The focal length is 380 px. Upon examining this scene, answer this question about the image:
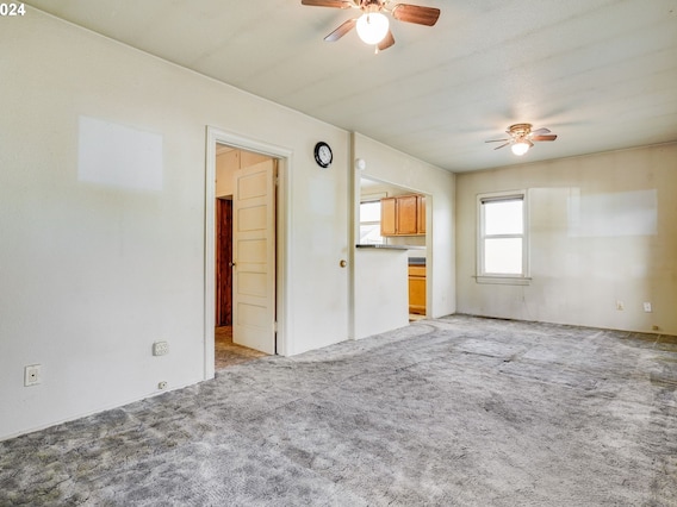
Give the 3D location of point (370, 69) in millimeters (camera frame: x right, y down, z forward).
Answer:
(263, -1519, 3088)

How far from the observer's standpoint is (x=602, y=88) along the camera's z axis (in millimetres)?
3277

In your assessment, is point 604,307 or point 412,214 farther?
point 412,214

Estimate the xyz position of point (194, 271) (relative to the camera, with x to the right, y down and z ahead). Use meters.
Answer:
(-1.18, 0.15, 3.15)

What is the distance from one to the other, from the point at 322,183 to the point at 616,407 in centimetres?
335

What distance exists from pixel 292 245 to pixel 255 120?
4.20 ft

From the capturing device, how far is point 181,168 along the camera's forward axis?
121 inches

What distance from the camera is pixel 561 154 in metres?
5.45

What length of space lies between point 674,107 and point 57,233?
18.0 ft

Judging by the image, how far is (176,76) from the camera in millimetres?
3069

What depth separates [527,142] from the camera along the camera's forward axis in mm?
4357

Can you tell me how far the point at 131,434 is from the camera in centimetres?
225

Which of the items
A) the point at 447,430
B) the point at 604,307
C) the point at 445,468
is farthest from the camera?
the point at 604,307

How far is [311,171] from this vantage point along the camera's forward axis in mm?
4202

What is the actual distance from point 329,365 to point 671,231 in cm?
487

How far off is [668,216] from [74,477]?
21.6 feet

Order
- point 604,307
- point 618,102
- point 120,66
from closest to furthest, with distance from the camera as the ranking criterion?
point 120,66
point 618,102
point 604,307

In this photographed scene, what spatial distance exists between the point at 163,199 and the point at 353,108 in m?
2.10

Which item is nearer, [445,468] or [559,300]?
[445,468]

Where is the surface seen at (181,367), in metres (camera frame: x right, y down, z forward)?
(-1.25, 0.91, 3.05)

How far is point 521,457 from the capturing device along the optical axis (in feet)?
6.30

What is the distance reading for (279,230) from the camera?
3.99 meters

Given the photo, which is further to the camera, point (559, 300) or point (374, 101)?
point (559, 300)
